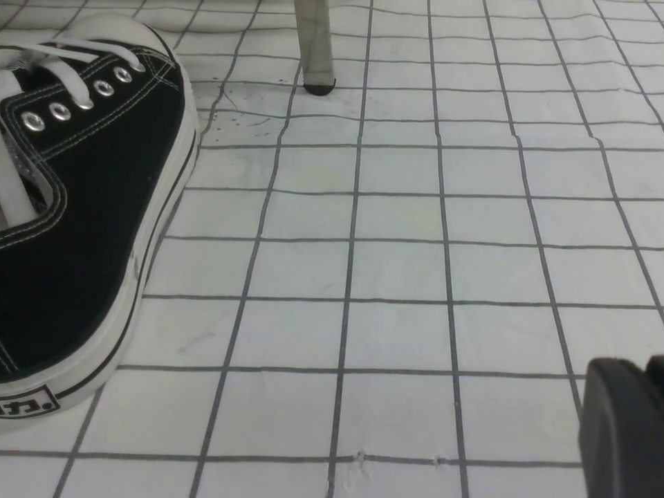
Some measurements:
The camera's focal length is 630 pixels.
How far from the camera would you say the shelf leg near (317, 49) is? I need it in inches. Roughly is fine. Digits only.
16
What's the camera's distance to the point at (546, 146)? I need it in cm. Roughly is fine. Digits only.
37
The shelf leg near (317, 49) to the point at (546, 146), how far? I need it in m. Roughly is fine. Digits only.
0.16
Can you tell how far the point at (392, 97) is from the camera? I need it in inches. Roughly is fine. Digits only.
17
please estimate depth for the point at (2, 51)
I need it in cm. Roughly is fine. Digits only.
32
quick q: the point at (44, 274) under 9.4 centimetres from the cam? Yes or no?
no
